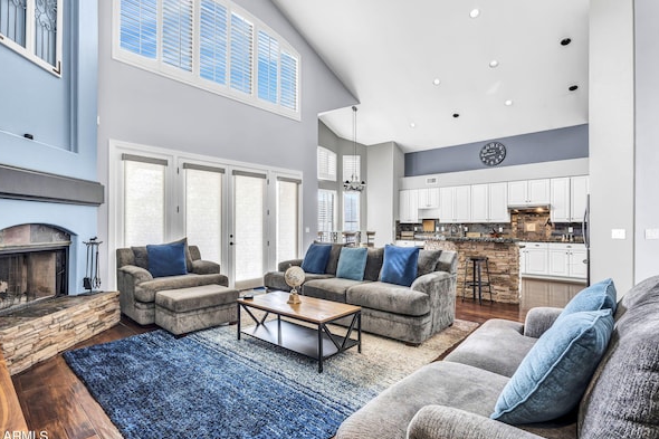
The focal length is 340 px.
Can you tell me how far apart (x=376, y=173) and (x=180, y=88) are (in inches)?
239

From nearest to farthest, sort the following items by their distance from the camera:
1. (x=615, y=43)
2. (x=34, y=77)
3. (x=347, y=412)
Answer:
1. (x=347, y=412)
2. (x=34, y=77)
3. (x=615, y=43)

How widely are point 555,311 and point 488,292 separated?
309 centimetres

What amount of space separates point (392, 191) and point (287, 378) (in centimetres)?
758

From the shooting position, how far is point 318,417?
2.02 meters

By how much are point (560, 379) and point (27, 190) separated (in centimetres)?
371

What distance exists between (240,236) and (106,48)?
3246 mm

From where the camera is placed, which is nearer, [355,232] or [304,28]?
[304,28]

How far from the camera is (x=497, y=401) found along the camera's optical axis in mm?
1237

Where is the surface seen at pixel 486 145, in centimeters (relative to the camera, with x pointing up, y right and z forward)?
(190, 405, 874)

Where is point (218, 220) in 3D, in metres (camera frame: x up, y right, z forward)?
(-0.02, -1.85, 5.56)

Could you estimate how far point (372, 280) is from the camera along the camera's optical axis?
13.9 ft

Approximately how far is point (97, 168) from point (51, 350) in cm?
222

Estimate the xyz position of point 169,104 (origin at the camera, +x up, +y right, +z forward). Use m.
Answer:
(1.70, -2.37, 4.94)

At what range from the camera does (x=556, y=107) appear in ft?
22.9

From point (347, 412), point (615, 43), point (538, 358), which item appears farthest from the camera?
point (615, 43)

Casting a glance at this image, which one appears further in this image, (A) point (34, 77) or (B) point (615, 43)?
(B) point (615, 43)

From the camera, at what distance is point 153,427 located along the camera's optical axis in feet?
6.23

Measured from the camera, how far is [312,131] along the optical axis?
7.39 meters

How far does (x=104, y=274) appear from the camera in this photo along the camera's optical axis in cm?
424

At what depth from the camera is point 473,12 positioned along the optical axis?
17.2 ft

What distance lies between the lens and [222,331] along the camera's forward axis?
358 cm
